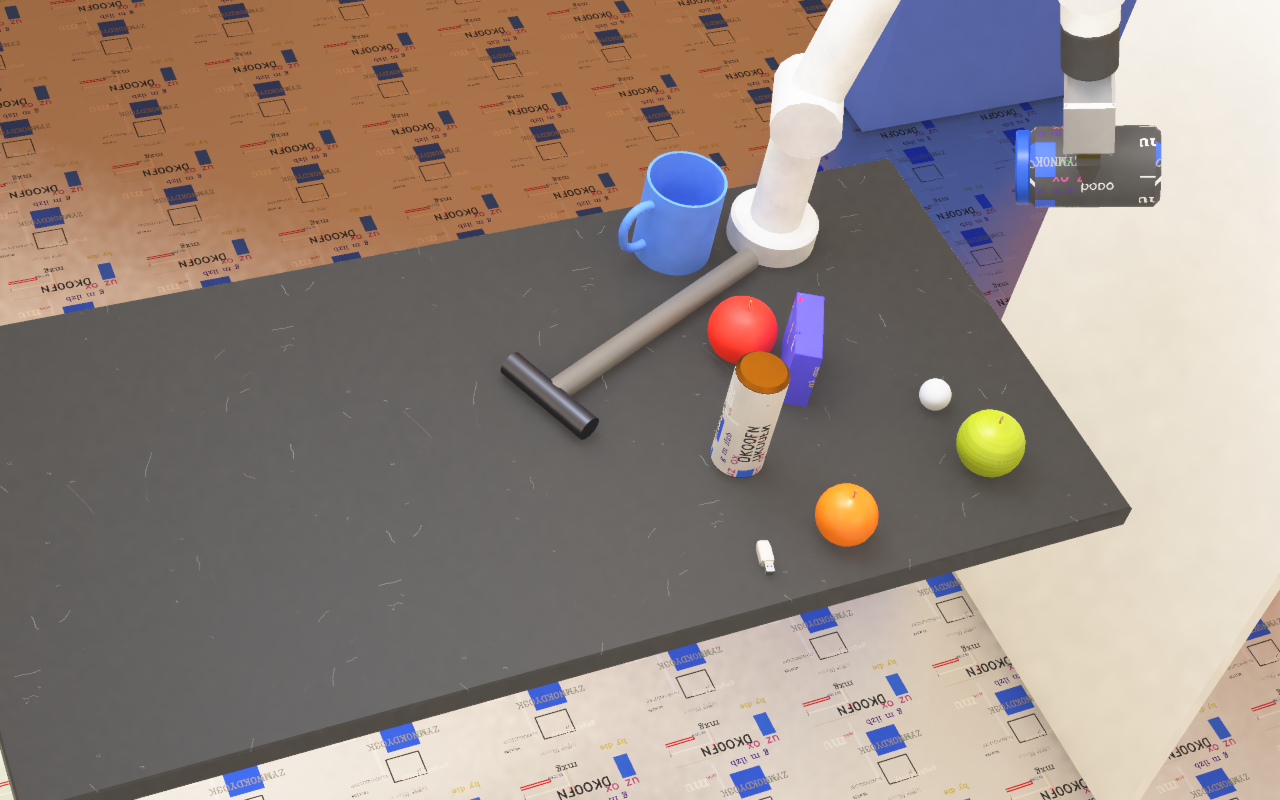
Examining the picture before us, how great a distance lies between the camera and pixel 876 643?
291.1 cm

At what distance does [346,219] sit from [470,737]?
0.959 m

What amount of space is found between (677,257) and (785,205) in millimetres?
126

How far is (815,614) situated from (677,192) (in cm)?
90.0

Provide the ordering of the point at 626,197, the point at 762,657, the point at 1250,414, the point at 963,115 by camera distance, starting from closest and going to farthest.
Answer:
the point at 1250,414 → the point at 762,657 → the point at 626,197 → the point at 963,115

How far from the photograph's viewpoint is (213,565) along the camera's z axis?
6.126 feet

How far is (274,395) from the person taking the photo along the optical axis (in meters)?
2.007

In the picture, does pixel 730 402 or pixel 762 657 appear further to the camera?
pixel 762 657

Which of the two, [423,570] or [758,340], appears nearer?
[423,570]

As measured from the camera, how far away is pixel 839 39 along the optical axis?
2.024m

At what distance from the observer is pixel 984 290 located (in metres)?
3.417

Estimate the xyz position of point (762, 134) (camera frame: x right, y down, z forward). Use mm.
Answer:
(211, -457, 3583)

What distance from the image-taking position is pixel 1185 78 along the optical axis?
91.33 inches

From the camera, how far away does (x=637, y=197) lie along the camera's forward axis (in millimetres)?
3429

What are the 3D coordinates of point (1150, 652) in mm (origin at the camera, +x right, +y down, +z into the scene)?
(640, 316, 2611)

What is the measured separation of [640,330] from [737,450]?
0.186 metres

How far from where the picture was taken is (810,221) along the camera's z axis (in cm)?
224.0

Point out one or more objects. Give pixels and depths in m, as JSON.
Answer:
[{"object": "jar", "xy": [1111, 182], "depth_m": 2.100}, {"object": "can", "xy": [750, 414], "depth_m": 1.958}]
